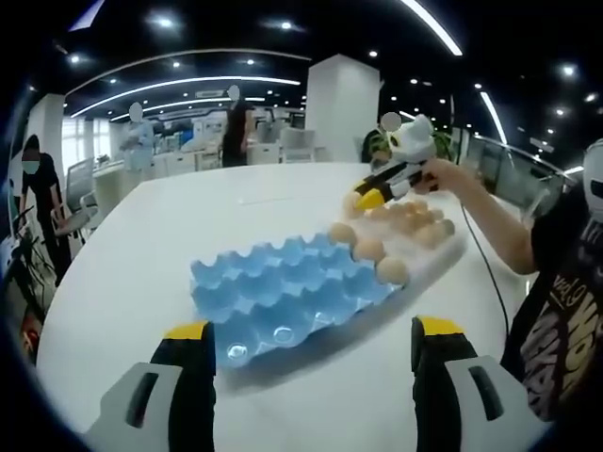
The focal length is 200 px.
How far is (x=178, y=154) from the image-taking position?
6.609ft

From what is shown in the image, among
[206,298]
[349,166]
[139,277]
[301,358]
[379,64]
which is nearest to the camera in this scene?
[301,358]

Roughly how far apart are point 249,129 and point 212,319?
2.439m

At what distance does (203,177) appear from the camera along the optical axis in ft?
2.501

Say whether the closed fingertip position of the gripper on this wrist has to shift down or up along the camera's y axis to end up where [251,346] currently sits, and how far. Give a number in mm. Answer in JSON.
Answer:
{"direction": "down", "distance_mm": 45}

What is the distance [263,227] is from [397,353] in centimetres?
30.8

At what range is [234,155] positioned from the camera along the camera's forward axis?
212.5 centimetres

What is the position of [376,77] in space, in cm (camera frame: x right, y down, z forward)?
(127.4, -286.3, 281.6)

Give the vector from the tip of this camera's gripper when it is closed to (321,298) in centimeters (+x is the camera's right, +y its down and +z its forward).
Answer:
(1.5, 1.7, 6.1)

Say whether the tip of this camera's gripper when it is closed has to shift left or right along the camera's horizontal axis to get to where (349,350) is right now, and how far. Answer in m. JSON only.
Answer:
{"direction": "right", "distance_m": 0.040}

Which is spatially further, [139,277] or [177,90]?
[177,90]

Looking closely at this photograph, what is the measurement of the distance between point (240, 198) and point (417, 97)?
4.617m

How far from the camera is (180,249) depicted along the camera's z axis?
0.285 meters

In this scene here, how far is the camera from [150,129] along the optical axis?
1.619m

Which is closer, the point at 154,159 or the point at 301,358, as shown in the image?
the point at 301,358

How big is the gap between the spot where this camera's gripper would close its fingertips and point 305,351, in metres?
0.069

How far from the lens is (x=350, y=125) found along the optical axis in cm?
304.8

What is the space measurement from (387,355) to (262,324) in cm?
12.0

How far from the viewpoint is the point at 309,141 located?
9.699 ft

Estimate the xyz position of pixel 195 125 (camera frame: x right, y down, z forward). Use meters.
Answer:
(-2.660, -2.431, 3.685)

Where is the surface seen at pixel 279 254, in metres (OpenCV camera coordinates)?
(-0.037, 0.032, 0.249)

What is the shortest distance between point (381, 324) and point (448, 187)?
0.274m

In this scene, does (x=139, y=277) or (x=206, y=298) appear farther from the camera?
(x=139, y=277)

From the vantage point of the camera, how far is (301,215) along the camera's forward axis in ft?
1.440

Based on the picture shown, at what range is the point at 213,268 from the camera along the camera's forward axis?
21.4cm

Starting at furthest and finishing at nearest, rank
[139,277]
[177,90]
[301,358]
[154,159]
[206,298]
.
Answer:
[177,90] → [154,159] → [139,277] → [206,298] → [301,358]
